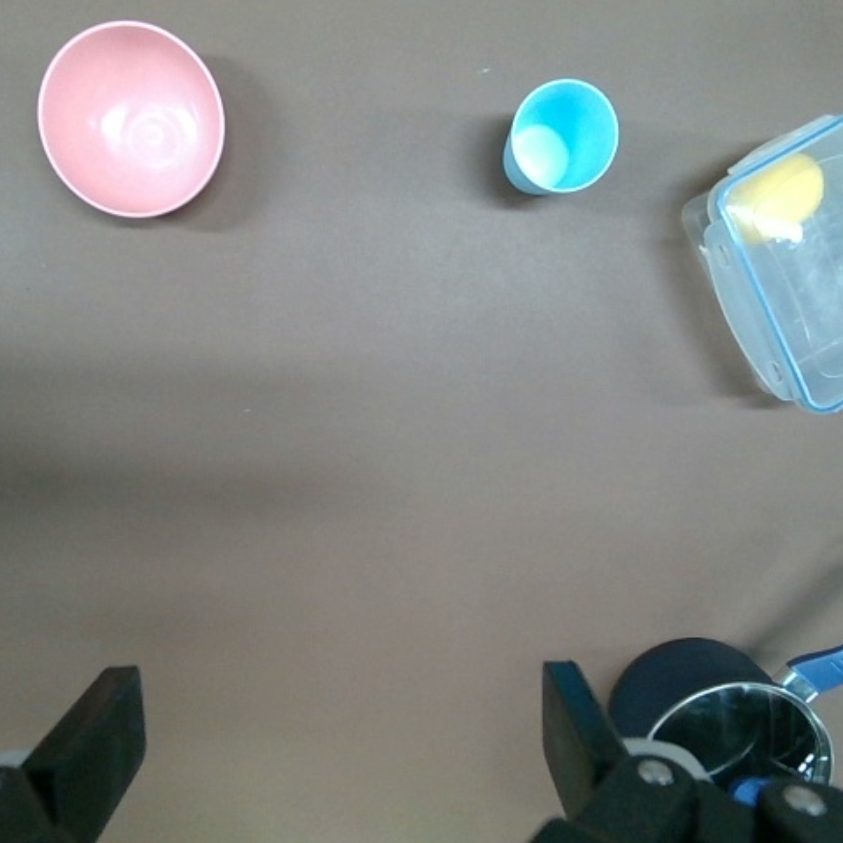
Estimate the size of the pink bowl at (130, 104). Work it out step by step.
True size ≈ 13.4 cm
Edges: (66, 183), (195, 54)
Size in the image = √((195 - 66)² + (183 - 54)²) = 182 px
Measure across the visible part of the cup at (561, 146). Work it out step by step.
True size ≈ 8.3 cm
Edges: (561, 79), (561, 192)
Size in the image = 192 - 79 = 113 px
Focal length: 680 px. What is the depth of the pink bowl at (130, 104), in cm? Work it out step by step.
Distance = focal length × true size / size in the image = 680 × 13.4 / 182 = 50.1 cm
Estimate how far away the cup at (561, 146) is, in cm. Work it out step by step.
Distance = focal length × true size / size in the image = 680 × 8.3 / 113 = 49.9 cm
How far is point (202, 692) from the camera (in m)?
0.634
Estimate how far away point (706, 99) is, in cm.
54.7
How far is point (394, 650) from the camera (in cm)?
63.3
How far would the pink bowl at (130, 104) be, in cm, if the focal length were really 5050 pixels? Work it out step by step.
Distance = focal length × true size / size in the image = 5050 × 13.4 / 182 = 371.8 cm
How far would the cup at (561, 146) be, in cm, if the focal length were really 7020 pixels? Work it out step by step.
Distance = focal length × true size / size in the image = 7020 × 8.3 / 113 = 515.6 cm
